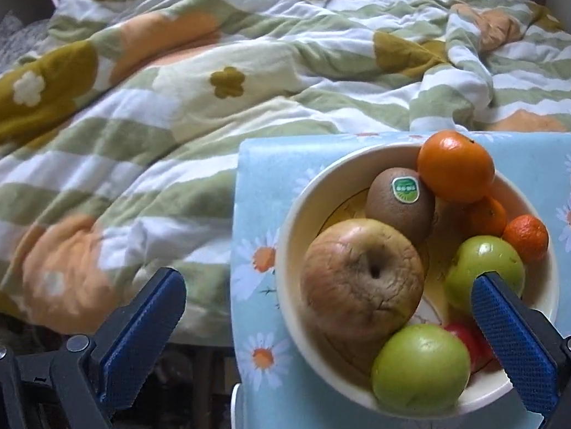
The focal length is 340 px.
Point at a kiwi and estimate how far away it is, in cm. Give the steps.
Pixel: (401, 201)
Edges: (371, 183), (433, 218)
Size in pixels = √((433 - 371)² + (218 - 183)²) = 71 px
Actual size ≈ 5.0 cm
Distance = focal length × actual size / size in pixels = 340 × 5.0 / 71 = 23.9 cm
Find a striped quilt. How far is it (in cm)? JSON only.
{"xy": [86, 172], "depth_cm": 46.9}
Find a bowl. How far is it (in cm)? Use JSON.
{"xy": [333, 196], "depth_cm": 25.0}
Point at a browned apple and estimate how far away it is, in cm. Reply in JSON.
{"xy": [361, 269], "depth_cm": 16.8}
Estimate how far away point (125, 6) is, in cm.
65.4
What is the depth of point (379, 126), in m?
0.538
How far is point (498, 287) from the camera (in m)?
0.096
